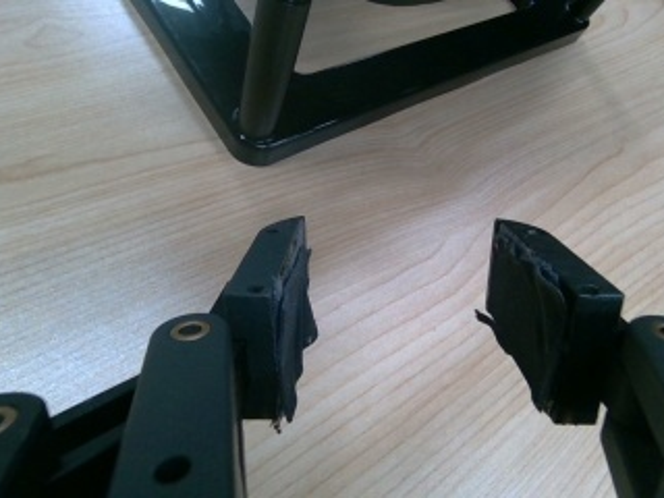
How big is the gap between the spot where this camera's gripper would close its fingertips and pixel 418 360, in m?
0.08

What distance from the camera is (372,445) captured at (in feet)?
0.52

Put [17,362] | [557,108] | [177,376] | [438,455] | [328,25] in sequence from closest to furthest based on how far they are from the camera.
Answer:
[177,376]
[17,362]
[438,455]
[328,25]
[557,108]

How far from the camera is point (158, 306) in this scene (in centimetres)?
15.7

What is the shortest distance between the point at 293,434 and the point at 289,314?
3.26 inches

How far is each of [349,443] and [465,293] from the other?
8.1 centimetres

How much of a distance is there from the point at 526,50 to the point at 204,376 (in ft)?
0.90

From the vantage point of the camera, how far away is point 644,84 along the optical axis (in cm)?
30.6

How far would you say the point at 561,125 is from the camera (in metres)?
0.26

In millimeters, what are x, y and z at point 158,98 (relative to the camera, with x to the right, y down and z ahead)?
(-72, -63, 190)

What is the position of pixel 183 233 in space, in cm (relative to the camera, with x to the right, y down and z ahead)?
(-5.5, -0.6, 17.0)

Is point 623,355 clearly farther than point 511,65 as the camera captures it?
No

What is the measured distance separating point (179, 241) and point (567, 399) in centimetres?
13.7

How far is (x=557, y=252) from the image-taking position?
8.5 cm

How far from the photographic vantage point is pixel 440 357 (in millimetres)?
178

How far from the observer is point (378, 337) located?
175 millimetres

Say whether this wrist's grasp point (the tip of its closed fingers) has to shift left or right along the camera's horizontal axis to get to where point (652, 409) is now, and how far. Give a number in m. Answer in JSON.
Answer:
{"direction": "right", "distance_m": 0.028}

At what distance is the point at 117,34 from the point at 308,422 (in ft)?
0.59

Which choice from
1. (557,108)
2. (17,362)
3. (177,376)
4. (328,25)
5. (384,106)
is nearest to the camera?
(177,376)

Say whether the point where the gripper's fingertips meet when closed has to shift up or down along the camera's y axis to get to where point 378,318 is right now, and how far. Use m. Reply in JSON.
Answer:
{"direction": "down", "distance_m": 0.021}

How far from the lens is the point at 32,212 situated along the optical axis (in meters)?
0.16

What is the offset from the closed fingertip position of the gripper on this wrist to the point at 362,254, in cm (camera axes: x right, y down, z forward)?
(-0.3, -0.4, 7.6)

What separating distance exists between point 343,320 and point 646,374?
0.12 meters

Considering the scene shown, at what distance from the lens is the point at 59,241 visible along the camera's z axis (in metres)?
0.16

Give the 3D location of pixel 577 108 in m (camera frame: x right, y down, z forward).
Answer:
(0.153, -0.087, 0.271)

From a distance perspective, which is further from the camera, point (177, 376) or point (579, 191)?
point (579, 191)

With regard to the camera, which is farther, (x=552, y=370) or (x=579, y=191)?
(x=579, y=191)
